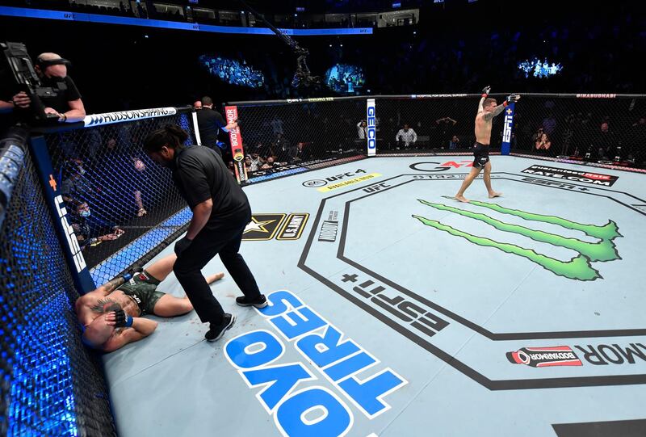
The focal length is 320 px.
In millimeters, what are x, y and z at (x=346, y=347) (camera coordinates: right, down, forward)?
(152, 822, 2059)

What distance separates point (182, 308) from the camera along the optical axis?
2.44 metres

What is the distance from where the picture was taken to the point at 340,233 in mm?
3705

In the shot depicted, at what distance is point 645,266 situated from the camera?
2779 mm

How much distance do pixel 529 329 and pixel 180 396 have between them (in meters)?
2.20

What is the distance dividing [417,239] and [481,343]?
1522 millimetres

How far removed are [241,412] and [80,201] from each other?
3695 mm

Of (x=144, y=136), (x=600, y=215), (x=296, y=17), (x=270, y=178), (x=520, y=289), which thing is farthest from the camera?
(x=296, y=17)

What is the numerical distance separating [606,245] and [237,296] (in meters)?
3.51

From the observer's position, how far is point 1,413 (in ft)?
2.18

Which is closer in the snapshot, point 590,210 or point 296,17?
point 590,210

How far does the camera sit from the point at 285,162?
7.41m

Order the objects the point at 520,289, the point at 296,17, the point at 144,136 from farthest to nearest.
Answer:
the point at 296,17 > the point at 144,136 > the point at 520,289

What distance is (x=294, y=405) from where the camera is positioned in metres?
1.69

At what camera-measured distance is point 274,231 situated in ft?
12.7

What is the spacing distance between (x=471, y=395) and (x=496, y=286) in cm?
116

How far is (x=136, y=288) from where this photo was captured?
2451mm

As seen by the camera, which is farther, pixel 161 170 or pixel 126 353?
pixel 161 170

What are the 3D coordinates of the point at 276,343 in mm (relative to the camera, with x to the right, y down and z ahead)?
(-304, 820, 2119)

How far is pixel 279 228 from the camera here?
3959 mm

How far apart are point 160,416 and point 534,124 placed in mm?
9142

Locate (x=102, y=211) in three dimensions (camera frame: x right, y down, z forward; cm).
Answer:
(-303, -10, 443)

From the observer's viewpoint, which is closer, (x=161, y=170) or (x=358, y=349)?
(x=358, y=349)
